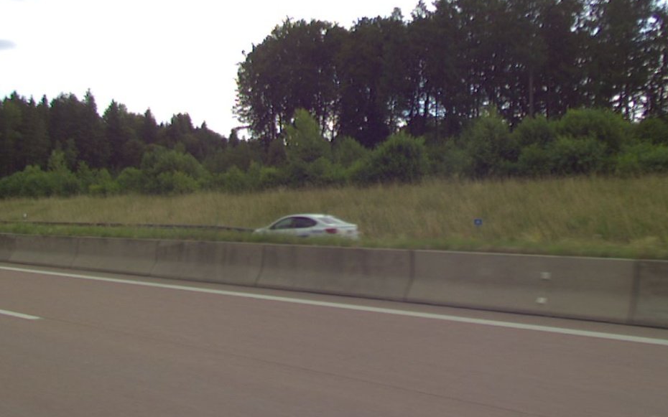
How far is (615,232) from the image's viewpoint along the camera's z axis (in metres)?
30.8

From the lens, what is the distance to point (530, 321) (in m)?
9.52

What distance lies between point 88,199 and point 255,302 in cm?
6342

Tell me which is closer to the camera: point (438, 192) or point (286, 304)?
point (286, 304)

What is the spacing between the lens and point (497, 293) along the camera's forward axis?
1039 cm

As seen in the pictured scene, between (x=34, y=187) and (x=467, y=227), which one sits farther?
(x=34, y=187)

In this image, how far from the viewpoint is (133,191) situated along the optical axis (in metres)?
68.2

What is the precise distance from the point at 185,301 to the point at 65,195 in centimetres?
6636

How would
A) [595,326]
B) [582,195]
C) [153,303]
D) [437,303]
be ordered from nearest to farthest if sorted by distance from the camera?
[595,326], [437,303], [153,303], [582,195]

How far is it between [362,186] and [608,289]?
39163 mm

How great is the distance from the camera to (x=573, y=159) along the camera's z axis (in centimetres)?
3934

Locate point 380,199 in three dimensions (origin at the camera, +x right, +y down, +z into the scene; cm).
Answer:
(285, -52, 4427)

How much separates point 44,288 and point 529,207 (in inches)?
1060

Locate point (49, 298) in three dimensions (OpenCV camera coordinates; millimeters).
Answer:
(-5014, 1541, 12676)

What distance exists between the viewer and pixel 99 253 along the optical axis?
17.7 meters

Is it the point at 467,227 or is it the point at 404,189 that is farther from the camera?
the point at 404,189

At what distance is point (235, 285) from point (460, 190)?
96.7 ft

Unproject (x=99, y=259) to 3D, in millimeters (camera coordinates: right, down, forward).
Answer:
(-5777, 1220, 17641)

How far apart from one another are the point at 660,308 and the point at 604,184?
29.6 m

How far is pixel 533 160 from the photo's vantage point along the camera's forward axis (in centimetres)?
4140

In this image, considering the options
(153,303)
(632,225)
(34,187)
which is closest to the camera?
(153,303)

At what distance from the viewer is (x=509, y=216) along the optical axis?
1412 inches

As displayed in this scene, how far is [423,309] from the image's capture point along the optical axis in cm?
1071
